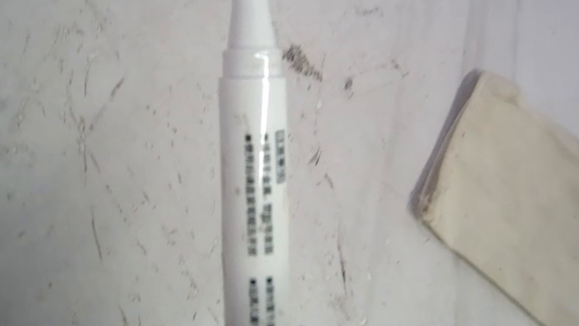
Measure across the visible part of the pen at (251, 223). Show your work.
Physical span ≈ 1.2 cm
Endpoints: (222, 224), (287, 223)
Span in pixels = √((287 − 222)² + (224 − 223)²) = 65 px
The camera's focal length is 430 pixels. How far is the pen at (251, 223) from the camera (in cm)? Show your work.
Depth = focal length × physical span / span in pixels = 430 × 1.2 / 65 = 7.9 cm
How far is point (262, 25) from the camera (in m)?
0.08
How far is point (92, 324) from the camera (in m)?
0.17
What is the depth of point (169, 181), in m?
0.20
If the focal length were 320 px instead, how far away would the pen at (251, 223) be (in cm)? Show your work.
Depth = focal length × physical span / span in pixels = 320 × 1.2 / 65 = 5.9 cm
